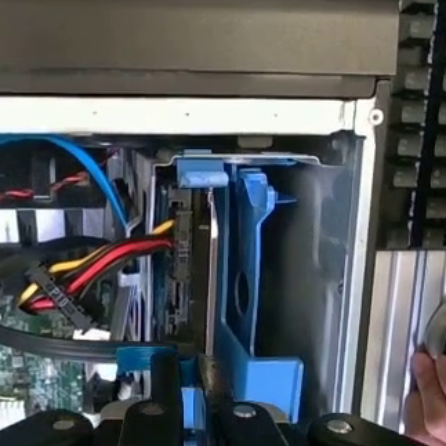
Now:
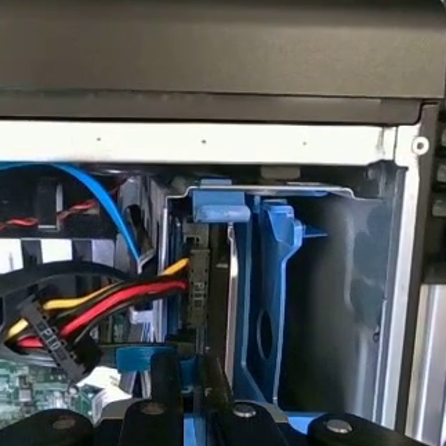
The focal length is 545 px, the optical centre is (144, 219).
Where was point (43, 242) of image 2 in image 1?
[37, 212]
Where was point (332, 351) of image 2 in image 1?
[302, 305]
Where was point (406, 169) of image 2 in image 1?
[364, 138]
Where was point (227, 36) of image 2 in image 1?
[207, 20]
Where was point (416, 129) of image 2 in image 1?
[372, 102]
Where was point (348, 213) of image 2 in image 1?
[315, 179]
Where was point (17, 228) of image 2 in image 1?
[14, 199]
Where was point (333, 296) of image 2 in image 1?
[303, 256]
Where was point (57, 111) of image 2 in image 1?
[57, 87]
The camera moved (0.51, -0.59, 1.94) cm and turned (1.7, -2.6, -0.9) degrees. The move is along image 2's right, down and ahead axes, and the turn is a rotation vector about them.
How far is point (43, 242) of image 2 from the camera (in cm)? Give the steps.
Match in image 1: (37, 212)
Lens distortion: small
Without the rotation = (37, 212) rotated by (-1.7, 2.6, 0.9) degrees = (62, 227)
Disparity in x = 62 - 43 = 19 px
Pixels from centre = 62 - 144 = -82 px
Depth = (focal length * move right - pixels from centre * move ahead) / disparity = (545 * 0.51 - (-82) * 1.94) / 19 = (277.95 - (-159.08)) / 19 = 437.03 / 19 = 23.0 cm
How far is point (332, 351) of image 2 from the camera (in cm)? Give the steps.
Match in image 1: (302, 305)
Lens distortion: small
Without the rotation = (302, 305) rotated by (-1.7, 2.6, 0.9) degrees = (329, 326)
Disparity in y = 326 - 351 = -25 px
Pixels from centre = 326 - 219 = 107 px
Depth = (focal length * move down - pixels from centre * move ahead) / disparity = (545 * (-0.59) - 107 * 1.94) / (-25) = (-321.55 - 207.58) / (-25) = -529.13 / (-25) = 21.2 cm
